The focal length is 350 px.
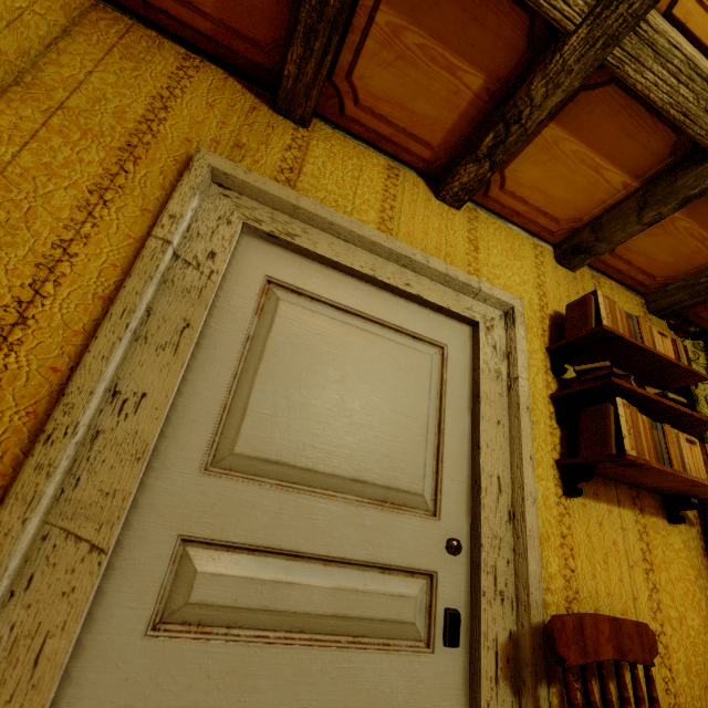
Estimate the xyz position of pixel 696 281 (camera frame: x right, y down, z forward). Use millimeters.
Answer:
(2053, -435, 2123)

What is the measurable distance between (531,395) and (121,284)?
5.34 ft

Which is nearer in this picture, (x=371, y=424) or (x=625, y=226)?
(x=371, y=424)

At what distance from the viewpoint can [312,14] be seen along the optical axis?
1231mm

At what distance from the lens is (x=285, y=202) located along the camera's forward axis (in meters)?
1.34

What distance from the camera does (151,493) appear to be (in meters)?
0.93

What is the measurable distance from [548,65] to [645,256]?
1388 mm

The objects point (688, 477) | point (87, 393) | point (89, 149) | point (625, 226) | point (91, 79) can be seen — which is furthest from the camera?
point (625, 226)

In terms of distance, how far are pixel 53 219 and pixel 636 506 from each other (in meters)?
2.49

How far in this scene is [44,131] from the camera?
1103mm

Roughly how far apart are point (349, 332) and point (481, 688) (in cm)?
119

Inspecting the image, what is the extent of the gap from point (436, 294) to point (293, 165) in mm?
817

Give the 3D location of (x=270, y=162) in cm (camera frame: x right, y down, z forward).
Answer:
(-34, -78, 144)

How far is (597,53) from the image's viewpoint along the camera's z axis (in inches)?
47.4

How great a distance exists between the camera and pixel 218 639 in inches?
35.0

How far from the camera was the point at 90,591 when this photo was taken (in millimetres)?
784

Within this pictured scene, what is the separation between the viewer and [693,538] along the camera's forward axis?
5.60 ft

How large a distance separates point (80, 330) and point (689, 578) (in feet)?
8.47

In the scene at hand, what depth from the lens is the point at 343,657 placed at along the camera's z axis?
3.23 feet

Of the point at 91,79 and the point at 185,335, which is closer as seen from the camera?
the point at 185,335

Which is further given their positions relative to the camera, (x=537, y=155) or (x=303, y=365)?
(x=537, y=155)

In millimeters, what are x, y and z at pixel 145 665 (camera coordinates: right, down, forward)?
(-481, 718, 816)

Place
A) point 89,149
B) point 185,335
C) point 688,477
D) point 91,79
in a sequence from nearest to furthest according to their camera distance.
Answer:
point 185,335 → point 89,149 → point 91,79 → point 688,477
